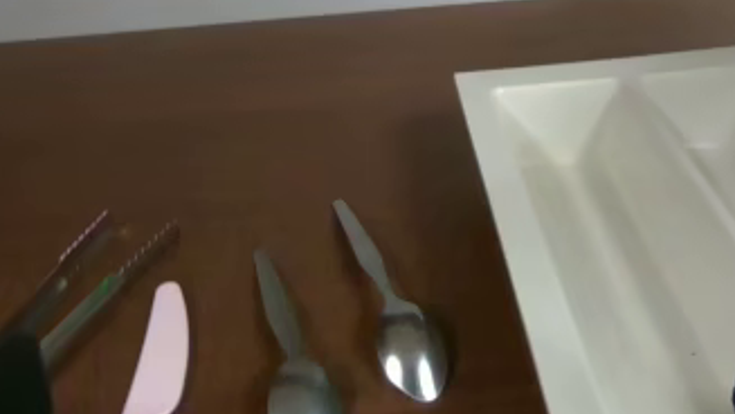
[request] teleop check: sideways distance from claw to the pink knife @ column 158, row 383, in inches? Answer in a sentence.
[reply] Compared with the fingertips, the pink knife @ column 158, row 383 sits off to the side by 3.9 in to the left.
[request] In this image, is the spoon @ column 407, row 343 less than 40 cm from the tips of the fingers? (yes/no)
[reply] yes
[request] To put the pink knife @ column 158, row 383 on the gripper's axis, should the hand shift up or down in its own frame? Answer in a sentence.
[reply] To aim directly at the pink knife @ column 158, row 383, the end effector must shift, in its own frame, down.
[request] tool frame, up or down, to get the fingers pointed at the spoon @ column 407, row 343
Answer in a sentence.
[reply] In the gripper's frame, the vertical direction toward the spoon @ column 407, row 343 is down.
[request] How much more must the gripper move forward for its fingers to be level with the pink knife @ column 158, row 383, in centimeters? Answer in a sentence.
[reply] The remaining forward travel before the fingers are even with the pink knife @ column 158, row 383 is 15.0 cm.
